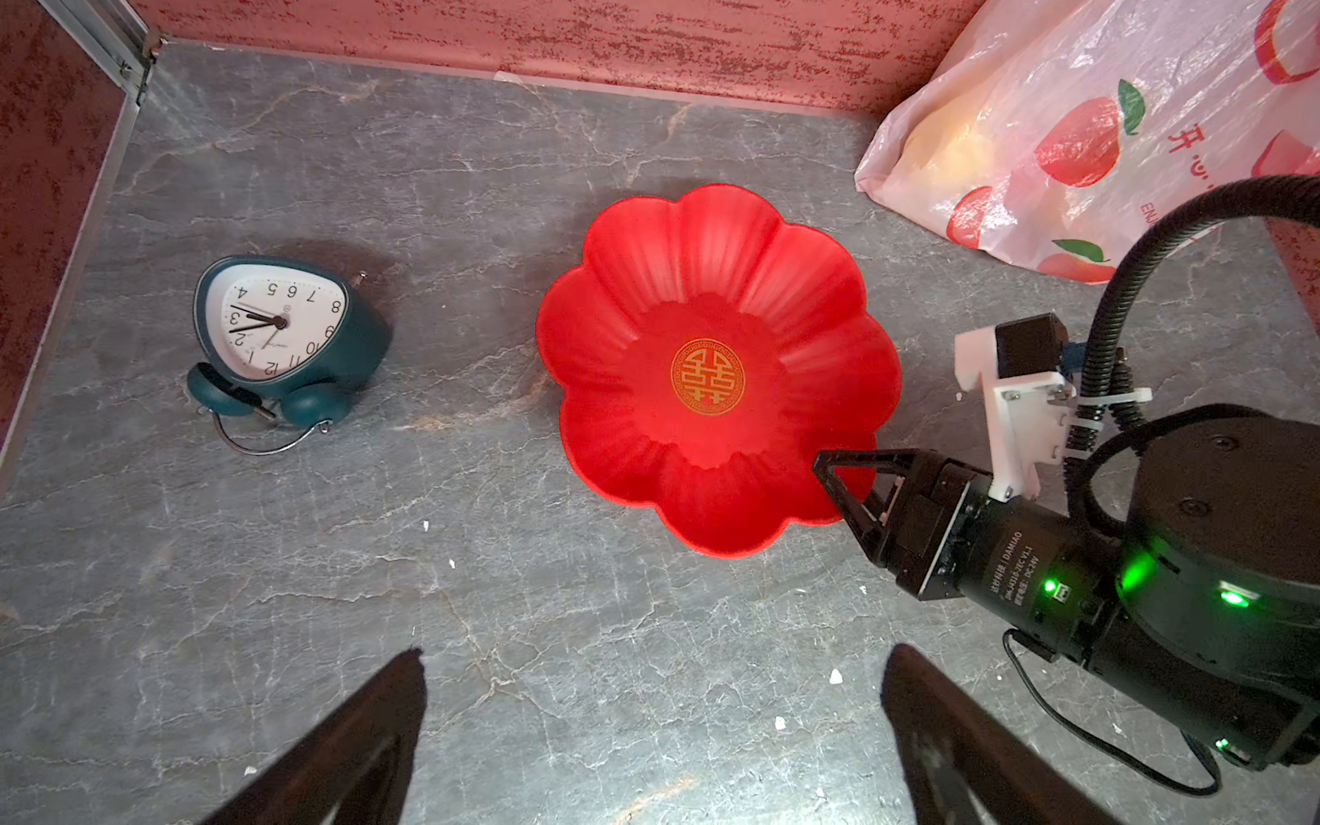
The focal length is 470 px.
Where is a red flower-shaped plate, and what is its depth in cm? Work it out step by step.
Pixel: (713, 236)
Opposite edges: (634, 507), (800, 224)
Apparent size = √((800 − 634)² + (507 − 224)²) = 328 px
Actual size ≈ 23.9 cm
Distance from the camera = focal length × actual size ÷ apparent size = 470 × 23.9 ÷ 328 = 34.2 cm
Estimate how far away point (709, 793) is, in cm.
28.3
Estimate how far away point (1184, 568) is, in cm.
14.1
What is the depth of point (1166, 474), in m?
0.15
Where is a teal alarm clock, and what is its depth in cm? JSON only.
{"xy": [286, 328], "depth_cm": 27.3}
